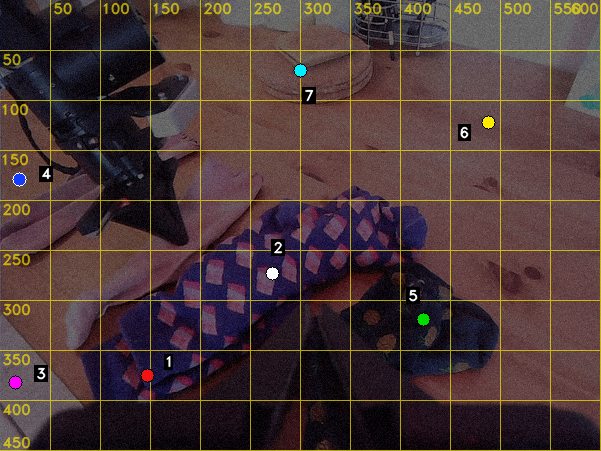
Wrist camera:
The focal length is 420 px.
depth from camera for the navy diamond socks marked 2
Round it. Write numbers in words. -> Thirty-five centimetres.
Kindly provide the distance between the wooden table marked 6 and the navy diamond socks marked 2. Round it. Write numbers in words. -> Thirty-nine centimetres.
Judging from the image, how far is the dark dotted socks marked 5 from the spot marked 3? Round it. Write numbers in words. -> Thirty-three centimetres.
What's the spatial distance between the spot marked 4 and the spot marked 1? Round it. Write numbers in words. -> Thirty-seven centimetres.
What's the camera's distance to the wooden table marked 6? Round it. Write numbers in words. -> Fifty-seven centimetres.
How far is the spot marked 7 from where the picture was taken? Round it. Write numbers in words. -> Sixty-two centimetres.
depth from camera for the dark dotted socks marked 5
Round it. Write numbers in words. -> Thirty-two centimetres.
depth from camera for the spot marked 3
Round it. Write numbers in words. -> Thirty-five centimetres.
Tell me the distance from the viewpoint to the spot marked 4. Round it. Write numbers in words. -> Fifty-three centimetres.
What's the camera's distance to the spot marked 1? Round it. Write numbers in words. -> Thirty-one centimetres.
